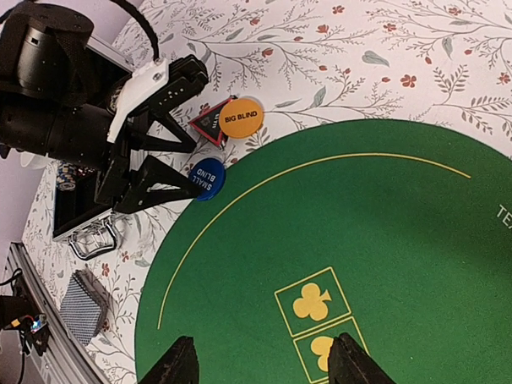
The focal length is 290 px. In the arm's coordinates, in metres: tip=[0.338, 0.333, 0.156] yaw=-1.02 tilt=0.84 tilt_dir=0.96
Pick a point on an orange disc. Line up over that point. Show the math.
Orange disc: at (242, 116)
Where the gripper would land: (334, 312)
Error right in the picture ≈ -0.076 m
Error up in the picture ≈ 0.199 m
Picture right, in the arm's axes = (cos(yaw), sin(yaw)) = (cos(-1.02), sin(-1.02)) = (0.523, -0.852)
Picture up, in the arm's axes = (-sin(yaw), cos(yaw)) = (0.852, 0.523)
Move = error right × picture right + error up × picture up = -0.076 × (0.523, -0.852) + 0.199 × (0.852, 0.523) = (0.130, 0.169) m
Goal = tip + move = (0.338, 0.333) + (0.130, 0.169) = (0.468, 0.502) m
Length of the move = √(0.130² + 0.169²) = 0.213 m
Lined up already (within 0.02 m)? 0.213 ≥ 0.02, so no
